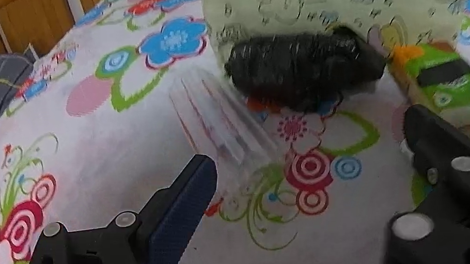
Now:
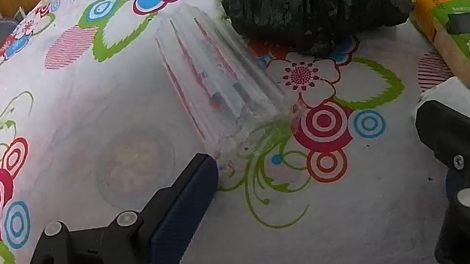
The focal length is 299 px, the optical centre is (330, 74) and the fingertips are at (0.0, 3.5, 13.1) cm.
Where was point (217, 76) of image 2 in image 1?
[222, 130]
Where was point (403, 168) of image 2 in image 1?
[375, 203]
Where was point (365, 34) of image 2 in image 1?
[347, 89]
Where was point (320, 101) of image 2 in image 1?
[308, 149]
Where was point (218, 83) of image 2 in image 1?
[223, 136]
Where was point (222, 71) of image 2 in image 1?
[226, 126]
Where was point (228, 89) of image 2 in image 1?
[231, 142]
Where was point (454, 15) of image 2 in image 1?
[425, 69]
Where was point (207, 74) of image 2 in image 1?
[214, 129]
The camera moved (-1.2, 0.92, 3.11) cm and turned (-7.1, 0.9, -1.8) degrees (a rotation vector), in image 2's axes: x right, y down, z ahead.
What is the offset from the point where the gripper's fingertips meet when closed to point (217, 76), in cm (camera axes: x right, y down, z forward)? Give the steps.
Same point in image 1: (222, 130)
Lens distortion: too large to triangulate
Estimated depth ≈ 12.7 cm
Right of the camera ≈ -5.0 cm
Down from the camera ≈ 0.1 cm
From the fingertips = (right, down, depth) − fingertips = (-5.0, 0.1, 12.7) − (0.0, 3.5, 13.1) = (-5.0, -3.4, -0.4) cm
Would closing now pinch that exact spot? no
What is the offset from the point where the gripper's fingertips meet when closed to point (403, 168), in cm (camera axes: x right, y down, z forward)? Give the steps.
Same point in image 1: (375, 203)
Lens distortion: large, but it has little effect on this depth
Corrected for the turn = (375, 203) rotated by (7.1, -0.9, 1.8) degrees = (365, 162)
Parallax in x = 365 − 403 = -38 px
Pixels from centre = 365 − 330 = 35 px
Depth = (focal length × move right − pixels from centre × move ahead) / parallax = (299 × (-1.2) − 35 × 3.11) / (-38) = (-358.8 − 108.85) / (-38) = -467.65 / (-38) = 12.3 cm
Right of the camera ≈ 3.2 cm
Down from the camera ≈ 4.1 cm
From the fingertips = (right, down, depth) − fingertips = (3.2, 4.1, 12.3) − (0.0, 3.5, 13.1) = (3.2, 0.6, -0.8) cm
Would closing now pinch that exact spot? maybe
